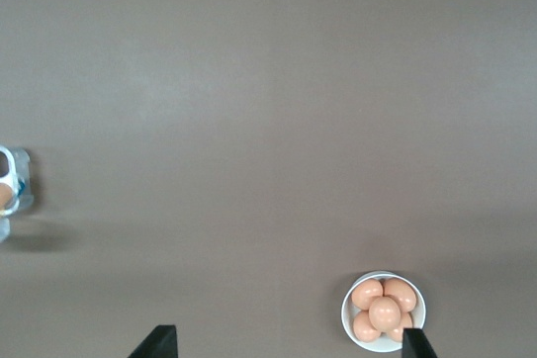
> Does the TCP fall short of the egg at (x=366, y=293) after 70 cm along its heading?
nope
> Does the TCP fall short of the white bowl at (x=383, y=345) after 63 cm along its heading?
nope
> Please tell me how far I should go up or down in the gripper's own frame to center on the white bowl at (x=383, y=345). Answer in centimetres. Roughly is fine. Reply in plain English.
The TCP, moving up or down in the end effector's frame to center on the white bowl at (x=383, y=345), needs to go 20 cm down.
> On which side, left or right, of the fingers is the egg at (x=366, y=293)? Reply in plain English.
The lateral correction needed for the egg at (x=366, y=293) is to the right.
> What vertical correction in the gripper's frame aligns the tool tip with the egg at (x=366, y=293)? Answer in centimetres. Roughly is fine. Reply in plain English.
The up/down offset of the egg at (x=366, y=293) from the tool axis, in the gripper's frame, is 12 cm down.
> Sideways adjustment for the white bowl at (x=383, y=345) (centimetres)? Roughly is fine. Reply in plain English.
Compared with the fingertips, the white bowl at (x=383, y=345) sits off to the side by 11 cm to the right.
